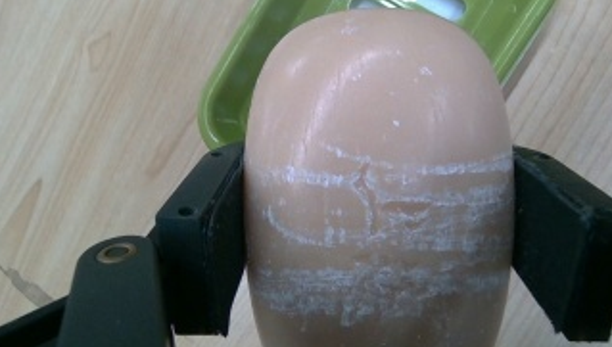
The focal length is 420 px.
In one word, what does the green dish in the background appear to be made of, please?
Plastic

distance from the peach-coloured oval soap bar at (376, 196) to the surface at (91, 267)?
46 millimeters

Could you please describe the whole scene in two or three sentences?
A black two-jaw gripper is holding a peach-coloured oval bar of soap with whitish, scuffed marks across it. Behind it, a green dish rests on a light surface with a wood-grain pattern.

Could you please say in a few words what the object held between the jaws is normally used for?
Washing hands or body

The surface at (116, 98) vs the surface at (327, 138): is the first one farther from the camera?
Yes

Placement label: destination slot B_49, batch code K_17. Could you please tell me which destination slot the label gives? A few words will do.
Slot B_49

